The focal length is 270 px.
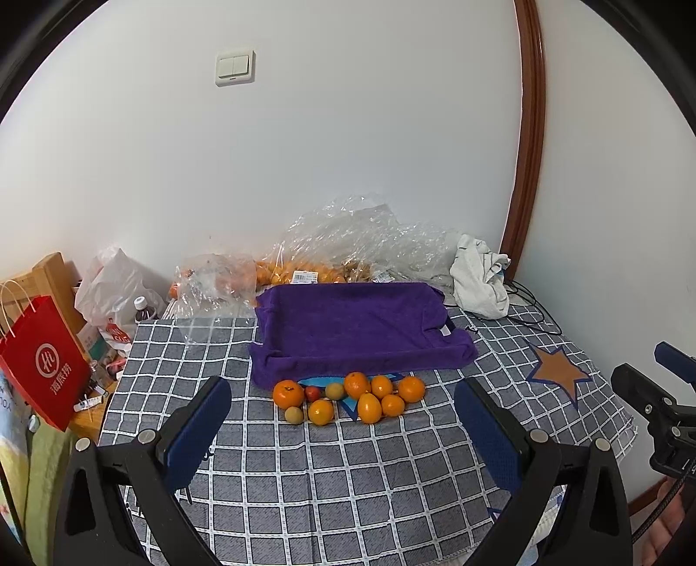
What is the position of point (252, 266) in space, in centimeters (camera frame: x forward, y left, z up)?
(56.4, 20.1, 8.0)

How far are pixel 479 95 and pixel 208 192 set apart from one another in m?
0.750

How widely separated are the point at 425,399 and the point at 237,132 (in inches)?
25.44

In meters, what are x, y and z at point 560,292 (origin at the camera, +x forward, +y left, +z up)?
(0.562, -0.600, 0.029)

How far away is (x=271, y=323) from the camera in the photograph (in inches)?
17.25

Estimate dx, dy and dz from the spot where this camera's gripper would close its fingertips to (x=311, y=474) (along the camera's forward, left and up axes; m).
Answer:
(0.131, 0.037, -0.164)

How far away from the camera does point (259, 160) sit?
525mm

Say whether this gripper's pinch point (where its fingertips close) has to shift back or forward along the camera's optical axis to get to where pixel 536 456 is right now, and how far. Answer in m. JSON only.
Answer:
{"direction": "back", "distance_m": 0.078}

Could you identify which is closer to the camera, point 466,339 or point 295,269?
point 466,339

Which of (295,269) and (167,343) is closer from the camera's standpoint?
(167,343)

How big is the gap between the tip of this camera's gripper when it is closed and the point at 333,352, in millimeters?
307

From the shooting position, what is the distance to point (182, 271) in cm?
49.4

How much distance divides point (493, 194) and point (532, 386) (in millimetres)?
563

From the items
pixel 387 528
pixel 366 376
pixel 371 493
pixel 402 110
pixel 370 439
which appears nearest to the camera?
pixel 387 528

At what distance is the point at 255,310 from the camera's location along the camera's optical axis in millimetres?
480

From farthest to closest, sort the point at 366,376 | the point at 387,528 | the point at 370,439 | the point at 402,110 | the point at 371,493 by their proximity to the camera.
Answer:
1. the point at 402,110
2. the point at 366,376
3. the point at 370,439
4. the point at 371,493
5. the point at 387,528

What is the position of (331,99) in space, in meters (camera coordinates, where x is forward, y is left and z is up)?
(0.472, 0.028, 0.456)

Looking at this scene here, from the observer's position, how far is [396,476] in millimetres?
266

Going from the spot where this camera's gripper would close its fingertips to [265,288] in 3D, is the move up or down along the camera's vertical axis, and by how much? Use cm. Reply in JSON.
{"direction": "up", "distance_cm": 6.7}

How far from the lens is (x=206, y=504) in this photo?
0.210 meters

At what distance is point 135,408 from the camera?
29.0 centimetres

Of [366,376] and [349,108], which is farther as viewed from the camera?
[349,108]

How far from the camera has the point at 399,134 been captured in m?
0.541

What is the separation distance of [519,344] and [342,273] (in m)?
0.426

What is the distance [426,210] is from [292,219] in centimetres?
34.9

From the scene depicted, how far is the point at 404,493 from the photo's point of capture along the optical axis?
24.7 centimetres

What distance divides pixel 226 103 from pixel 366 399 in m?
0.647
